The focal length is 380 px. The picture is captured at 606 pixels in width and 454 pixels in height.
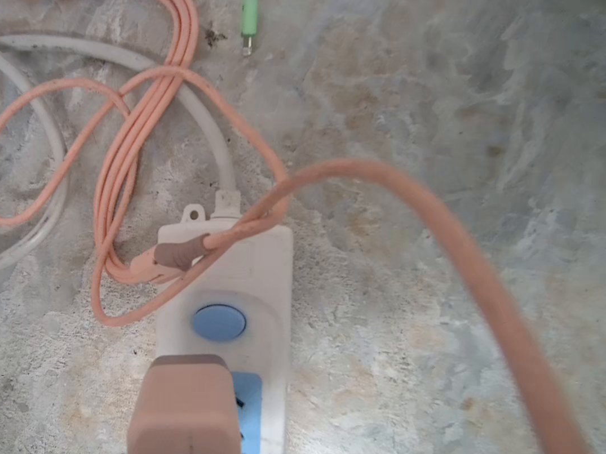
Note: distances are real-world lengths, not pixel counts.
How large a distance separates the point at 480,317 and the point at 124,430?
163mm

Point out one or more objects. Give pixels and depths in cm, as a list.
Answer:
- dusty pink plug (185, 432): 6.5 cm

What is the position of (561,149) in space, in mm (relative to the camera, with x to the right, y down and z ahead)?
(94, -26, 184)

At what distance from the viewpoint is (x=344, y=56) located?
180 millimetres

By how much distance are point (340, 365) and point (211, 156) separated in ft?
0.341

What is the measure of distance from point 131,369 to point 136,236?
2.38 inches

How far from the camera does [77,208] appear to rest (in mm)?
166

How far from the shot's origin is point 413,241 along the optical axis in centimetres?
17.7

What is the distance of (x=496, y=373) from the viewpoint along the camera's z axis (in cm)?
17.6

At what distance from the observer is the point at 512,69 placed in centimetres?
18.4

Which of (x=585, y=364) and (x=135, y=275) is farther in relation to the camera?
(x=585, y=364)

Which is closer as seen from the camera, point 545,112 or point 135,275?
point 135,275

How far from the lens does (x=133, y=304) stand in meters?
0.165

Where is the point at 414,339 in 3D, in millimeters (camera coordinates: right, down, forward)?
(44, 45, 175)

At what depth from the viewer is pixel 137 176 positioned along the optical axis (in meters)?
0.169

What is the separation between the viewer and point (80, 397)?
0.161 metres

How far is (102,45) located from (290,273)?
0.134 meters
